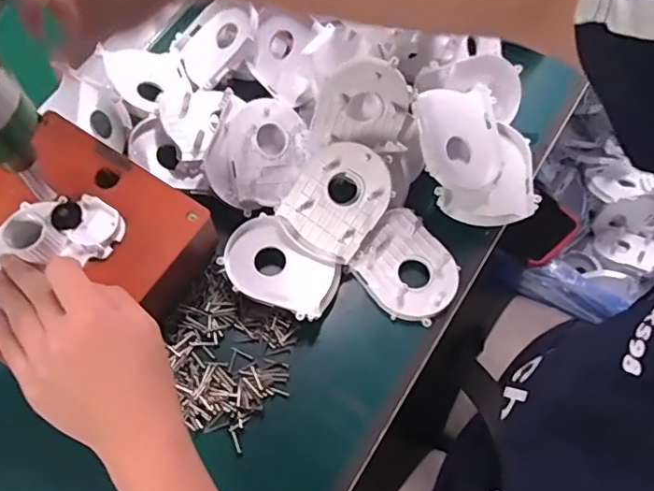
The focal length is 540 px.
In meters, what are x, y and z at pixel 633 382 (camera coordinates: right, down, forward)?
(0.130, 0.059, 0.241)

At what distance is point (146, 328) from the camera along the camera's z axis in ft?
1.002

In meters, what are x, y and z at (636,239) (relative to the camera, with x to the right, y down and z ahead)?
(0.411, -0.006, 0.767)

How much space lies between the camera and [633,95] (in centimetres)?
29.2

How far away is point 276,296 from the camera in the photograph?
0.382m

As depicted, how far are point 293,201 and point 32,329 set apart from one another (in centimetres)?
19.3

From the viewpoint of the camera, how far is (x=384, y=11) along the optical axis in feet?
1.055

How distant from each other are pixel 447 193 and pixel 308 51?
147mm

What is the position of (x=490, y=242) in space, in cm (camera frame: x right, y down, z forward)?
(12.3, -0.1, 42.5)

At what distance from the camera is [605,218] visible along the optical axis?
789mm

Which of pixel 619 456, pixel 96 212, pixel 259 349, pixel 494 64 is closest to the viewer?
pixel 619 456

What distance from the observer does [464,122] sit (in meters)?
0.433

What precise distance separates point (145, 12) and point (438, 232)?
0.253m

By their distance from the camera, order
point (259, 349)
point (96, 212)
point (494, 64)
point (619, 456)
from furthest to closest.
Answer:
point (494, 64) > point (259, 349) > point (96, 212) > point (619, 456)

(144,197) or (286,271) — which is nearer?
(144,197)

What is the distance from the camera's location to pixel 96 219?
0.344 meters

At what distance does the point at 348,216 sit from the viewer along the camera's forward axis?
0.392 meters

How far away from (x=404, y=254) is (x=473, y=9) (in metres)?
0.171

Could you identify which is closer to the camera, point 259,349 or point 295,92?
point 259,349

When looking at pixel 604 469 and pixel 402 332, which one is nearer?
pixel 604 469

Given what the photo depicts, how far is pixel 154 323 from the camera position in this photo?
31.4 centimetres

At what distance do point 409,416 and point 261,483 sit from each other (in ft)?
0.868

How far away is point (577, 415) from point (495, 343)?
1.076ft
